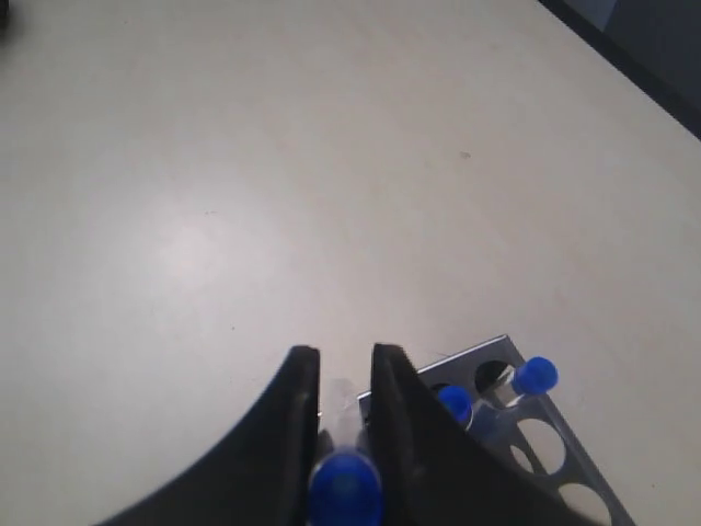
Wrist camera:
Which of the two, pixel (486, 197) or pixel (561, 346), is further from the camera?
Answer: pixel (486, 197)
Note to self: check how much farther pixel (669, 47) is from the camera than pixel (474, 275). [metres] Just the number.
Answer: 0.418
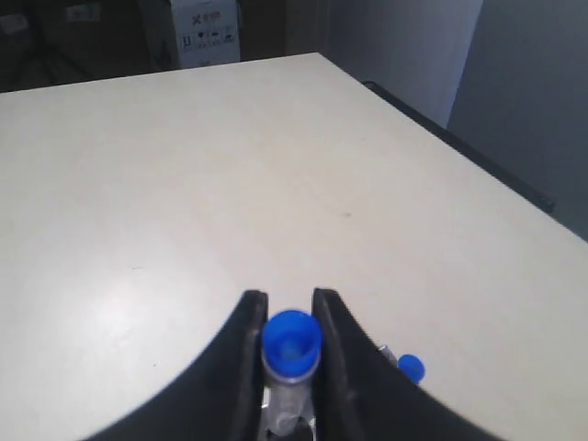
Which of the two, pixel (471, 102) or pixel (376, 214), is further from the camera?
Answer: pixel (471, 102)
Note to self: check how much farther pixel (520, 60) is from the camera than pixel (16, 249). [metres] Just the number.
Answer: 0.369
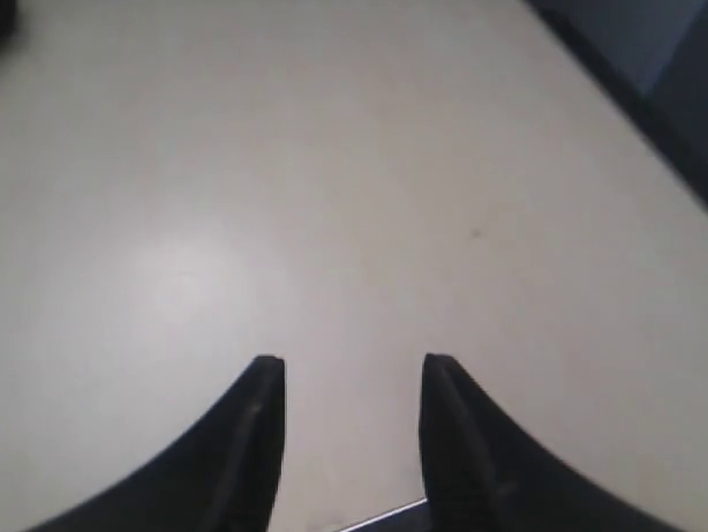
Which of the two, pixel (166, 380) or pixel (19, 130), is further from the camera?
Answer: pixel (19, 130)
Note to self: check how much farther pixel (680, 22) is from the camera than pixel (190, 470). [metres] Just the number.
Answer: 0.796
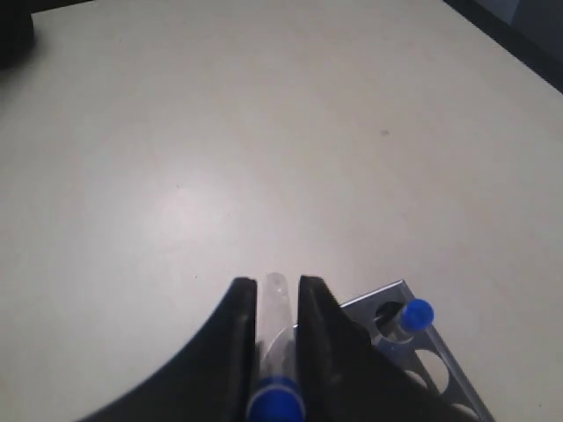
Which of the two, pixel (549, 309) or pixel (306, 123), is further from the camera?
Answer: pixel (306, 123)
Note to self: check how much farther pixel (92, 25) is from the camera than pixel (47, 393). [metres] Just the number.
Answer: 0.300
